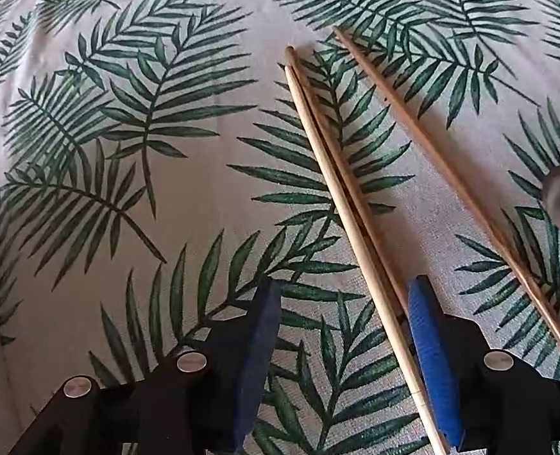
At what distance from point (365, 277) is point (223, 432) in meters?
0.09

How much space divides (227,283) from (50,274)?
9.1 cm

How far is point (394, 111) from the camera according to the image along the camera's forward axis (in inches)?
7.18

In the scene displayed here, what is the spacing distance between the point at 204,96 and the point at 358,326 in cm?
13.9

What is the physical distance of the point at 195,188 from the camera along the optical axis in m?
0.18

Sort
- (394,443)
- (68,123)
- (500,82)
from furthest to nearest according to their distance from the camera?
(68,123) → (500,82) → (394,443)

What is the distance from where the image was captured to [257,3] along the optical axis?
231 millimetres

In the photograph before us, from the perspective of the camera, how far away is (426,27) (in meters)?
0.21

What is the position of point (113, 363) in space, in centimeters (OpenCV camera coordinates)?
(-7.1, 5.7, 14.9)

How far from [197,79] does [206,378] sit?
0.17 meters

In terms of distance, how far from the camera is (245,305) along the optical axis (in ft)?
0.50

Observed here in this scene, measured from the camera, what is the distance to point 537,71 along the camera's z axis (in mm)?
186

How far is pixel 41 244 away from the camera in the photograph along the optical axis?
6.92 inches

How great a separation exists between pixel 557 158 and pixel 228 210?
16.3 cm

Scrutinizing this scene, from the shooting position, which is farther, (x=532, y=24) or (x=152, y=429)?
(x=532, y=24)

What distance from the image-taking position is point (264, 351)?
99 millimetres

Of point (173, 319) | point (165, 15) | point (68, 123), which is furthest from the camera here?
point (165, 15)

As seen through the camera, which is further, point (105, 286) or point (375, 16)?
point (375, 16)

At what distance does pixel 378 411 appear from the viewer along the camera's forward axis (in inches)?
5.14

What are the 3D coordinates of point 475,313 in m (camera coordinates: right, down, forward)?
(0.075, 0.036, 0.139)

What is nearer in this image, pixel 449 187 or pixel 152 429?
pixel 152 429

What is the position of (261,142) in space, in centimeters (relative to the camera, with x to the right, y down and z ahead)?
(-0.9, -4.0, 18.4)

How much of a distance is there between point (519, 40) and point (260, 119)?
6.90 inches
